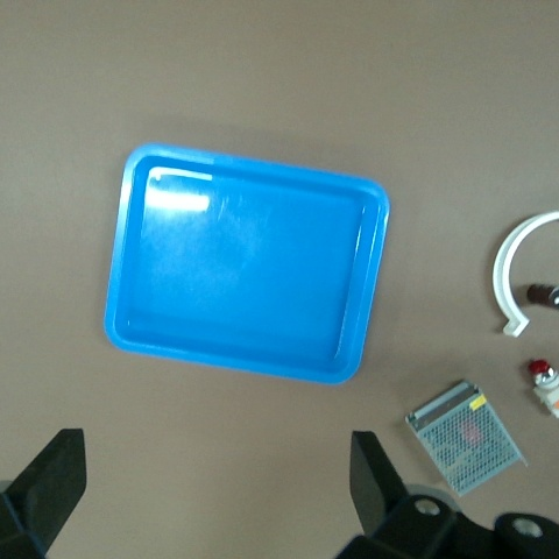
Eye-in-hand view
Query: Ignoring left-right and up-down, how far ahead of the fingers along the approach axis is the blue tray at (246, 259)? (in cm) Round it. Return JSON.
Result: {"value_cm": 44}
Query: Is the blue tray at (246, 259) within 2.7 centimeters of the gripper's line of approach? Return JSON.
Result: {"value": false}
